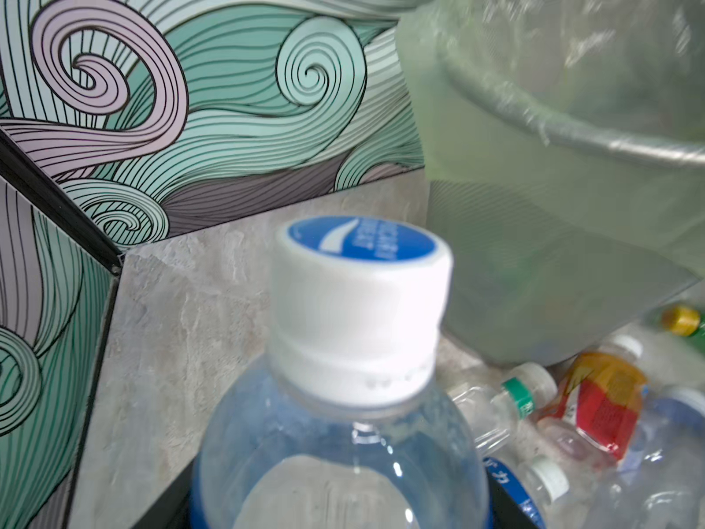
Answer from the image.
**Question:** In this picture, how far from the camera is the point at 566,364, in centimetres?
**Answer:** 33.8 cm

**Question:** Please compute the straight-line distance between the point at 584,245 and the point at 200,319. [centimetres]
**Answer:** 44.2 cm

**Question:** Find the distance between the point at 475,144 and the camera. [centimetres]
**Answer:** 20.8 cm

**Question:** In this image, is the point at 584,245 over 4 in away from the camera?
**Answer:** yes

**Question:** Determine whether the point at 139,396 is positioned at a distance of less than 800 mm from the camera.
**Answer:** yes

